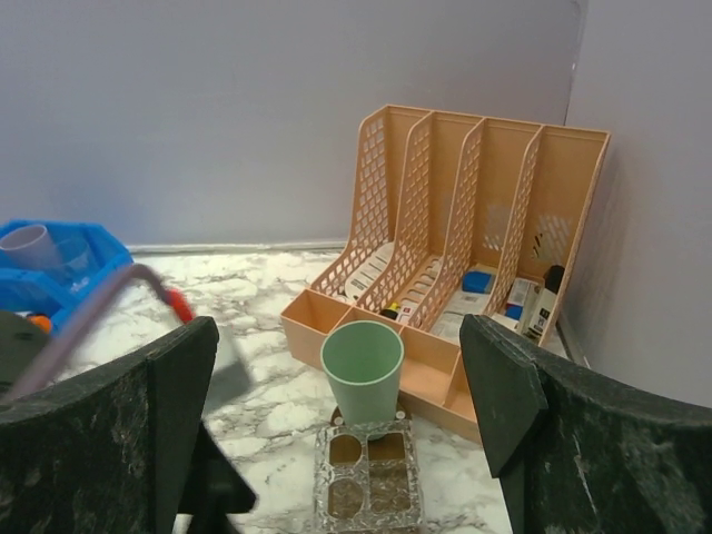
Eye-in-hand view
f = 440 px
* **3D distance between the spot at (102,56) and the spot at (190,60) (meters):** 0.144
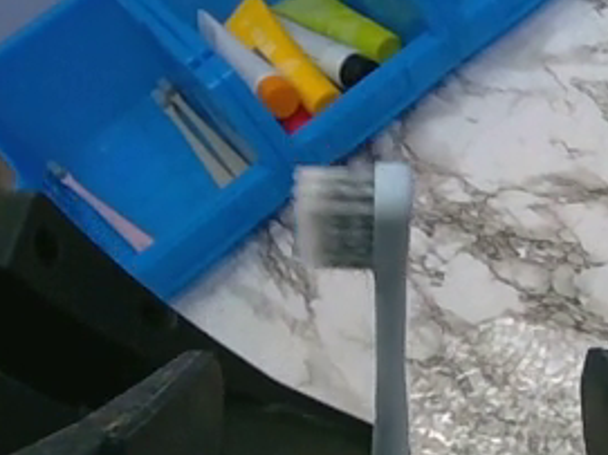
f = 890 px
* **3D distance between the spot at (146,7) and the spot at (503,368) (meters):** 0.373
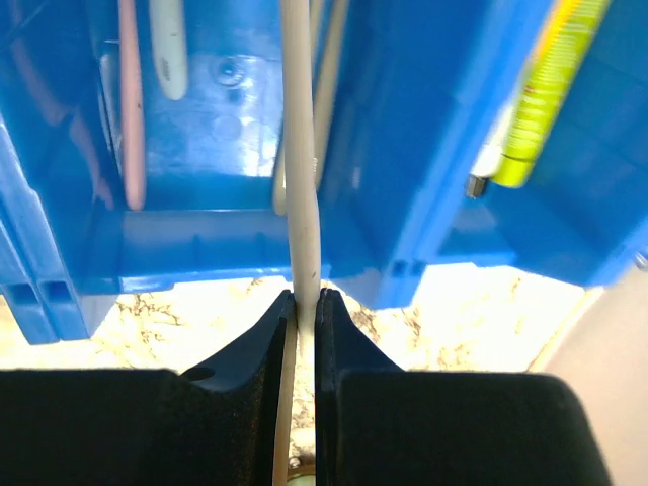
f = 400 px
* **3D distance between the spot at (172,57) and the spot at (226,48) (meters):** 0.027
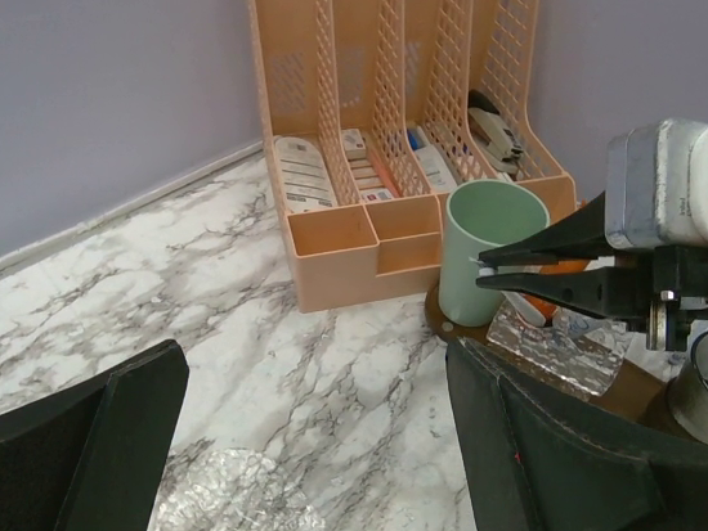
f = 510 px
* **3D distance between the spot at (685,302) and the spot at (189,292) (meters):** 0.473
